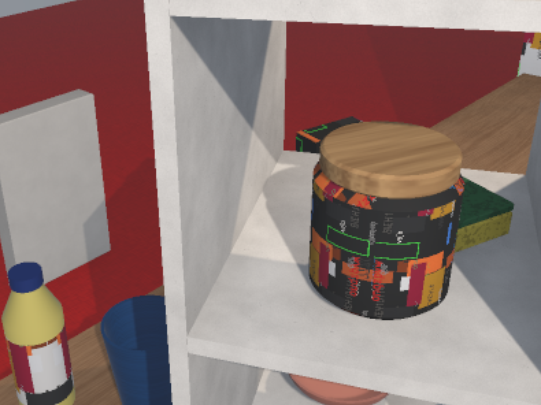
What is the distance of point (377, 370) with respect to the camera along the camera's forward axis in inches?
15.84

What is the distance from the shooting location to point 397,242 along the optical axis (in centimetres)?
40.7

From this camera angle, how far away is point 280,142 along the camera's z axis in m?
0.64

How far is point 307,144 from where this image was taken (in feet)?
2.69

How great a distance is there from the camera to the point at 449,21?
0.30 m

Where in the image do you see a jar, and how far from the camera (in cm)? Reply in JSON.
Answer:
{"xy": [385, 218], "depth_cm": 40.0}

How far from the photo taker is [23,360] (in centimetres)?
61.2

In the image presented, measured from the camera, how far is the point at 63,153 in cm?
192.5

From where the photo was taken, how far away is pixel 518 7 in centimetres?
29.2
